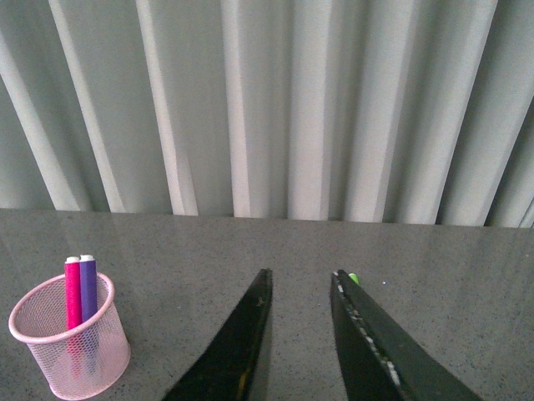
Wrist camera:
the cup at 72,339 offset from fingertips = 18.2cm left / 18.1cm down / 11.7cm forward
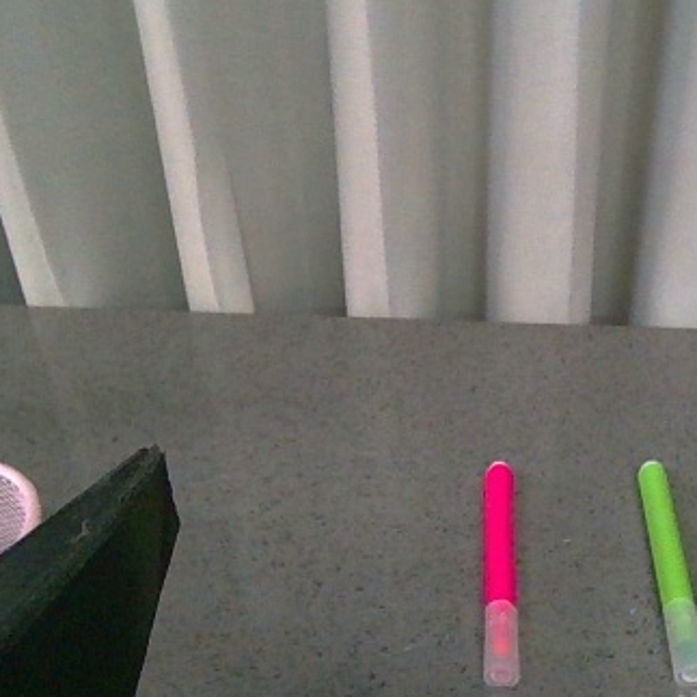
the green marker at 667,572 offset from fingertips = 10.3cm right / 26.5cm down / 21.9cm forward
